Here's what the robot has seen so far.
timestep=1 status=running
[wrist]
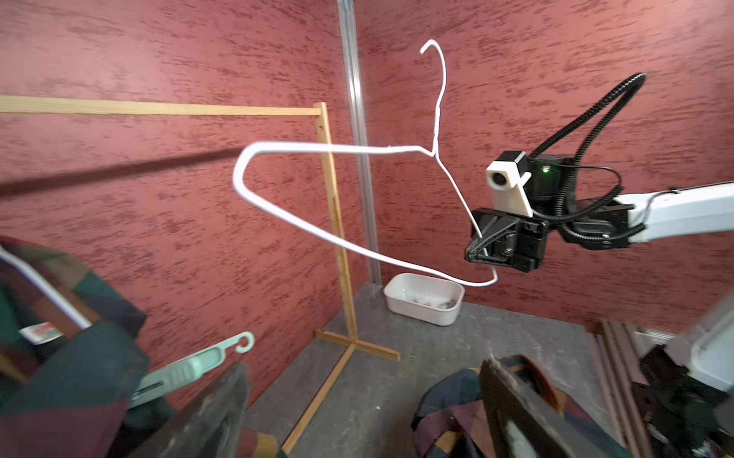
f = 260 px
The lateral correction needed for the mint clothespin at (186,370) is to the left.
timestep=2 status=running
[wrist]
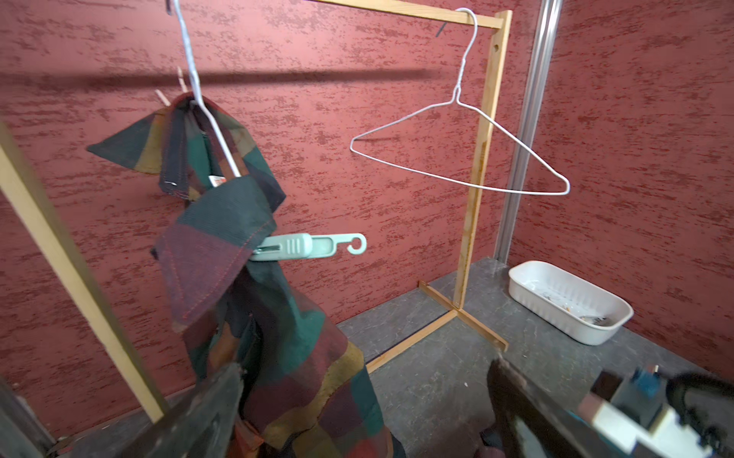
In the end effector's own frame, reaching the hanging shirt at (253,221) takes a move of 70 millimeters to the left, 17 millimeters up and 84 millimeters forward.
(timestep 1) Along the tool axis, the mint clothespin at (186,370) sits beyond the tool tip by 37 millimeters.
